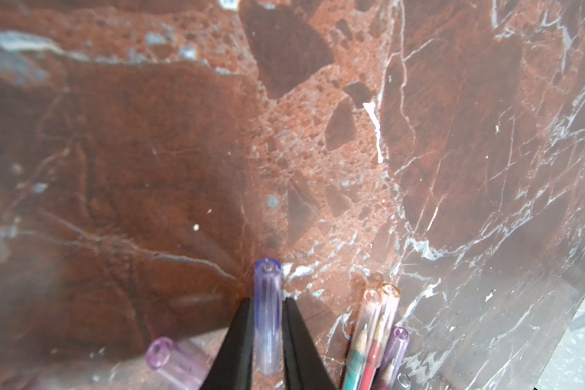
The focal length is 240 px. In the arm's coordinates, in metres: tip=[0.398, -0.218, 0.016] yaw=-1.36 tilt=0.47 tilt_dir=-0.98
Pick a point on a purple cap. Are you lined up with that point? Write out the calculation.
Purple cap: at (178, 366)
Spot straight below the gripper: (266, 308)
Offset right in the picture ~ -0.034 m
Offset up in the picture ~ -0.014 m
Picture right, in the arm's axes = (cos(yaw), sin(yaw)) = (cos(-1.36), sin(-1.36)) = (0.209, -0.978)
Picture up, in the arm's axes = (-sin(yaw), cos(yaw)) = (0.978, 0.209)
Move = offset right * picture right + offset up * picture up = -0.034 * (0.209, -0.978) + (-0.014) * (0.978, 0.209) = (-0.021, 0.030) m
New position = tip + move = (0.398, -0.218) + (-0.021, 0.030) = (0.377, -0.188) m
Distance to move = sqrt((-0.021)**2 + 0.030**2) = 0.037 m
Lined up (within 0.02 m)? 0.037 >= 0.02, so no
